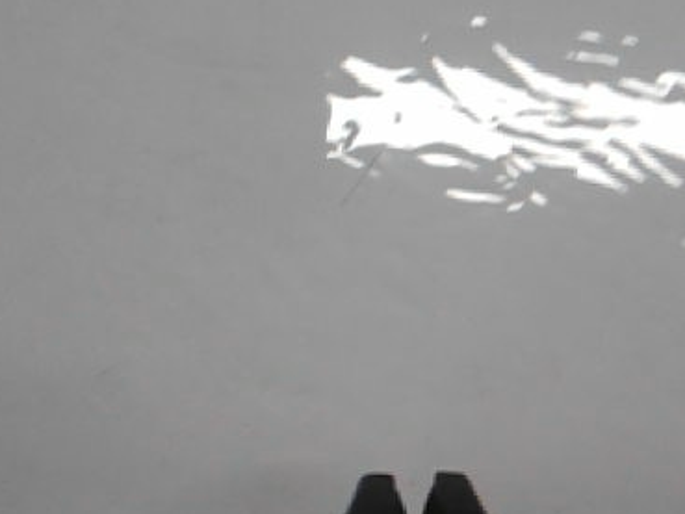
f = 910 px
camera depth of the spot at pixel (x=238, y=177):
20 centimeters
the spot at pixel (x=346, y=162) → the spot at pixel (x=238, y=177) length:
2 centimeters
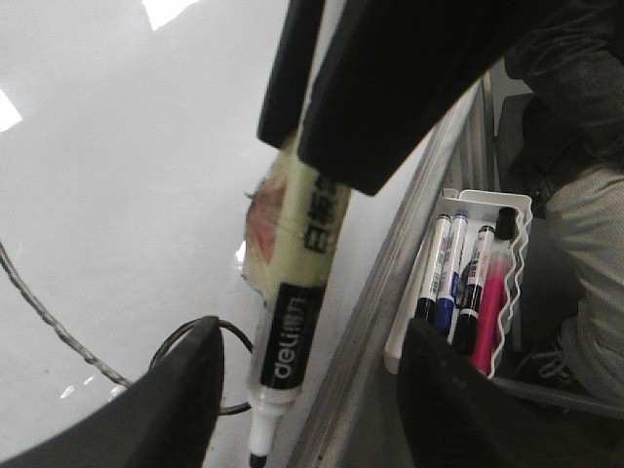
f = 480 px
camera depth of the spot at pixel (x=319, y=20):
11 centimeters
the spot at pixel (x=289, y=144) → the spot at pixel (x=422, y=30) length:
4 centimeters
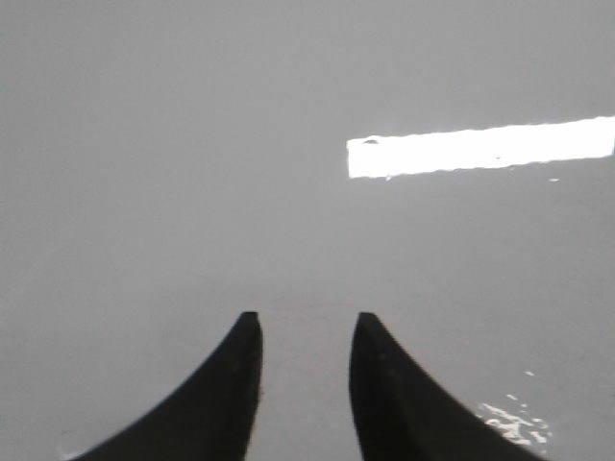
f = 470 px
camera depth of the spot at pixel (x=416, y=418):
7 centimeters
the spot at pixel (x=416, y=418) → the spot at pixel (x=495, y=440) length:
1 centimeter
